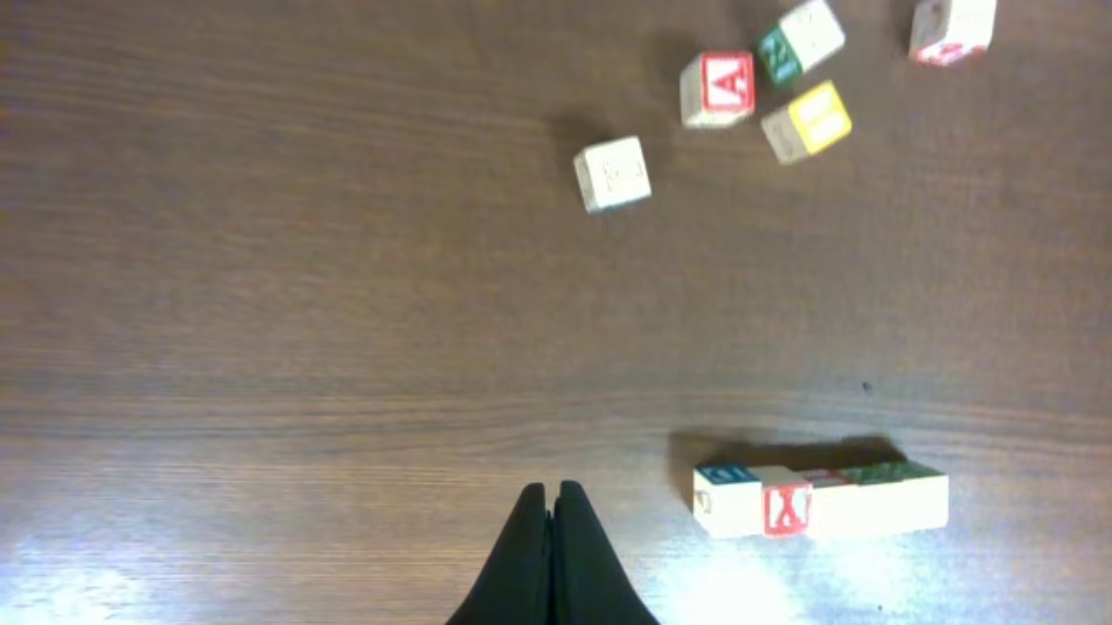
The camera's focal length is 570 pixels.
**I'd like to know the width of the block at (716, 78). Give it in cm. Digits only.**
3.9

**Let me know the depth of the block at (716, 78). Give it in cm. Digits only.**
30.1

